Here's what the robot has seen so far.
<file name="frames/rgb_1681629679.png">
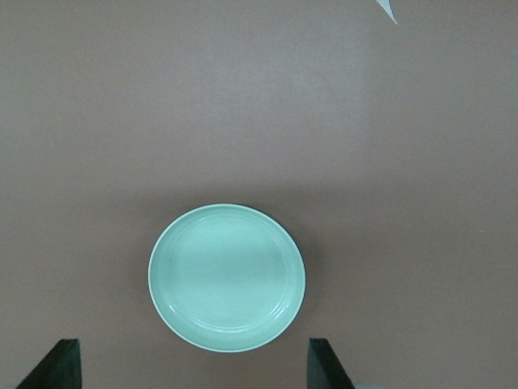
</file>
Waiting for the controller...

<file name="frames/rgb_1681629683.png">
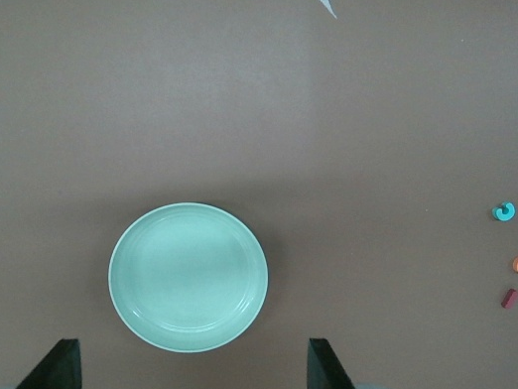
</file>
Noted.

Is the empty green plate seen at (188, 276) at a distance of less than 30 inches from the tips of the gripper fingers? yes
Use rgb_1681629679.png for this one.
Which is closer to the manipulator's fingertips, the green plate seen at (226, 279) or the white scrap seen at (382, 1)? the green plate
